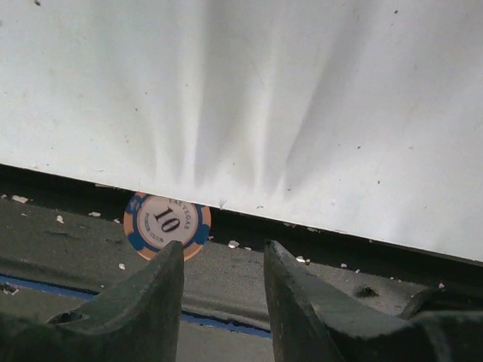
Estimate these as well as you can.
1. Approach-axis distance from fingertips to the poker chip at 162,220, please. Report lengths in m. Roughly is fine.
about 0.02 m
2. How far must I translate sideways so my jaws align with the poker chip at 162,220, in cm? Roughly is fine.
left by 3 cm
